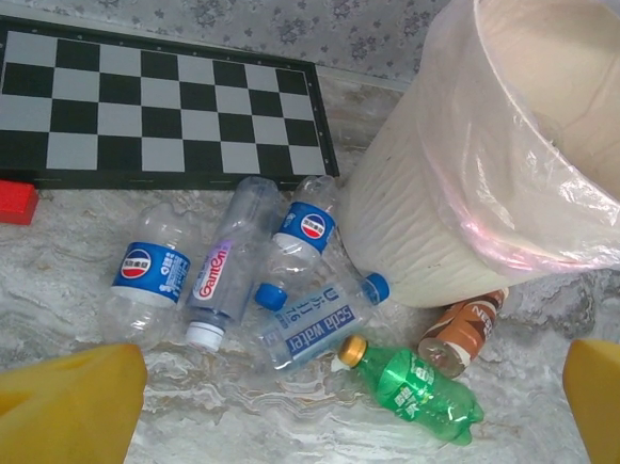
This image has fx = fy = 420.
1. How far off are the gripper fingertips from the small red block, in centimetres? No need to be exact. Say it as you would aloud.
Forty centimetres
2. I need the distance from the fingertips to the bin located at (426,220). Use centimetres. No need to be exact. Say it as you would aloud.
Twenty-nine centimetres
